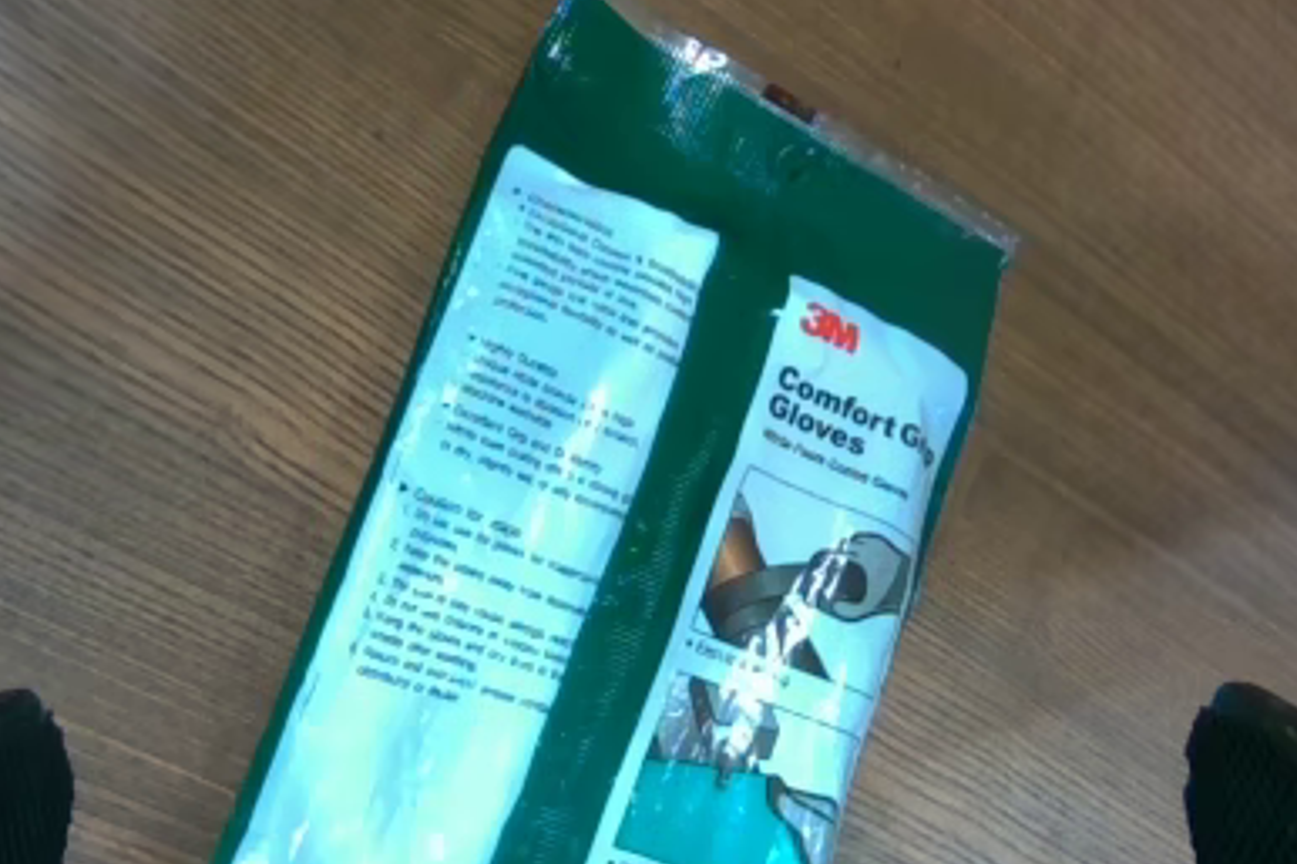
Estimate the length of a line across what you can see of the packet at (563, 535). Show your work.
Actual span ≈ 12.5 cm
Edge pixels: (374, 462), (888, 661)
Apparent span = √((888 − 374)² + (661 − 462)²) = 551 px
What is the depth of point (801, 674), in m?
0.242
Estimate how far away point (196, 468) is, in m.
0.215
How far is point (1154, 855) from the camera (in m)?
0.295
